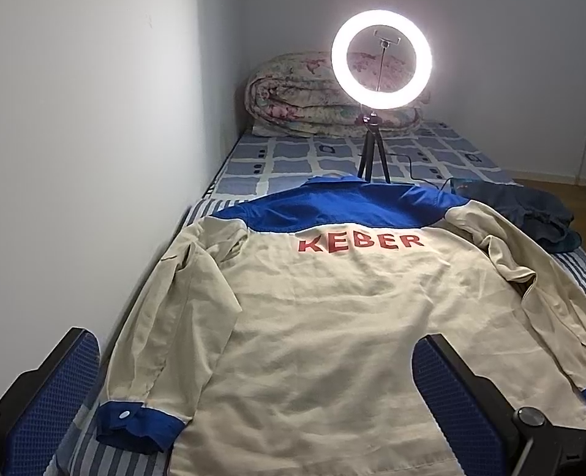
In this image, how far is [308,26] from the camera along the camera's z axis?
4.960ft

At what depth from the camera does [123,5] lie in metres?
0.471

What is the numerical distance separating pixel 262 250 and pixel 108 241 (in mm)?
295

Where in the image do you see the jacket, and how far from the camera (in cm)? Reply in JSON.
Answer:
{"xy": [313, 330], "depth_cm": 52.7}

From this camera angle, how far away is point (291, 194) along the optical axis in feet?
2.819

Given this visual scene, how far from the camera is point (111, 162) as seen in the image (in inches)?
19.99

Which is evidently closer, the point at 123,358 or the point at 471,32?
the point at 123,358

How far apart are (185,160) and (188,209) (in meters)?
0.122

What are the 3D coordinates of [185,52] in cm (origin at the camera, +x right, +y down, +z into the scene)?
(-24.5, -44.0, 78.1)

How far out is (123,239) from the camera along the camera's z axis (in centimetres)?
55.7

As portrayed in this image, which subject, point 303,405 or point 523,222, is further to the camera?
point 523,222

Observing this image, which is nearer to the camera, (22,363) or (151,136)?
(22,363)

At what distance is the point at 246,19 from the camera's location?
1448 millimetres

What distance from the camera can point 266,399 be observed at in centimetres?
43.7

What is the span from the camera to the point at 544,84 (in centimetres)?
181.2

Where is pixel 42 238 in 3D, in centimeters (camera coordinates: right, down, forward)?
(-28.8, 0.1, 36.2)

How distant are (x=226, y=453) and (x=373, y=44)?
3.345ft

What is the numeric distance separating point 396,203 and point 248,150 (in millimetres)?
653
